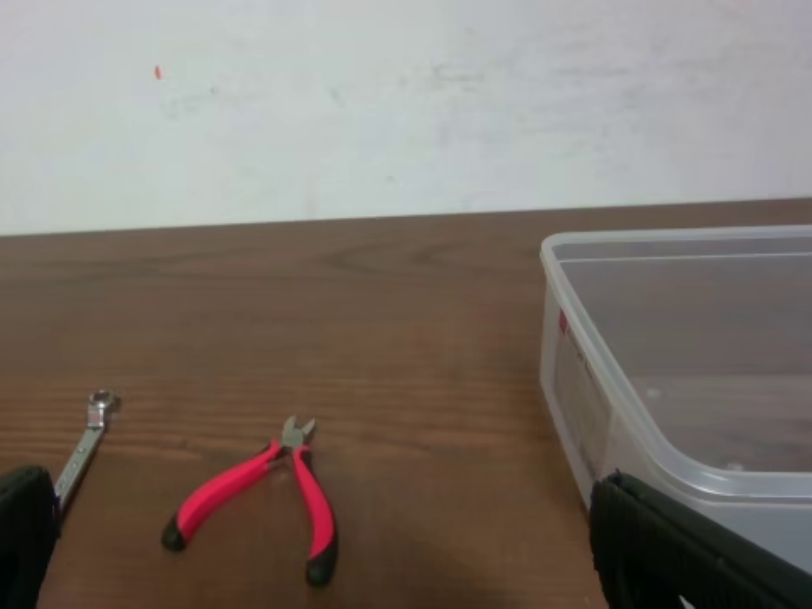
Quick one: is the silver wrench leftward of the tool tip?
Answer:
Yes
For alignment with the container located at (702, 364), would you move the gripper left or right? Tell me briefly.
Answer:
I'm going with right.
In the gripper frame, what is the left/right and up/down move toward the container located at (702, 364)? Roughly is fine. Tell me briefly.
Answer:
Move the gripper 0.24 meters right and 0.12 meters down.
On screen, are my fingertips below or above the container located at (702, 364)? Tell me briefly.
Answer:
In the 2D image, the fingertips are below the container located at (702, 364).
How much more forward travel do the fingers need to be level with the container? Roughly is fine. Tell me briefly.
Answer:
The container is 0.23 meters ahead.
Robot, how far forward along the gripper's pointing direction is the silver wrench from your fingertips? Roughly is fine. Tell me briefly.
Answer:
Approx. 0.23 meters.
